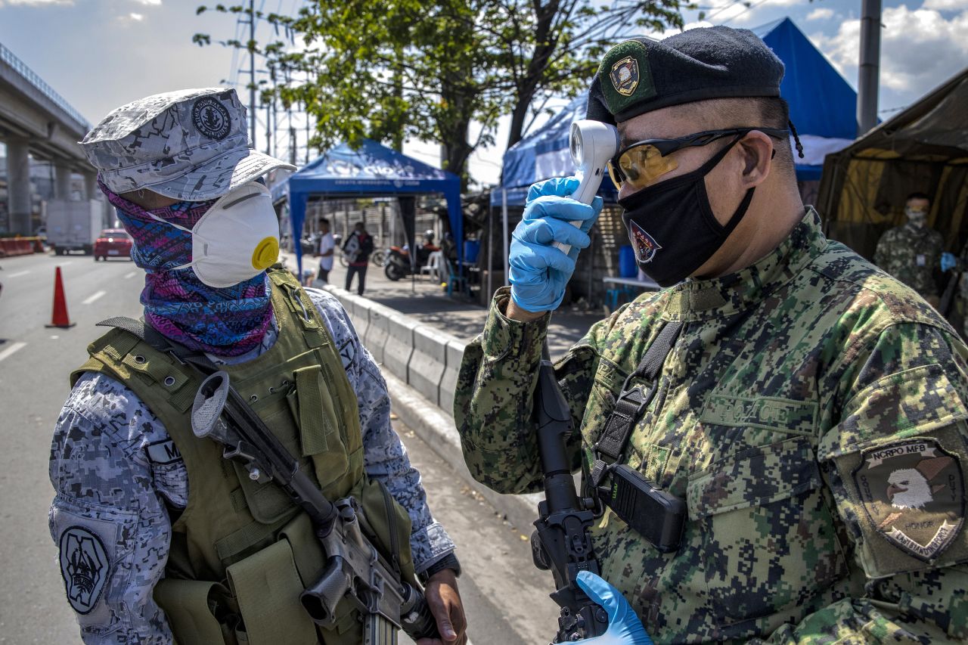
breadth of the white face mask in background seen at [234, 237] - 5 inches
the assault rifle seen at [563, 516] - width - 2 inches
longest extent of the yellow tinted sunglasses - 7 inches
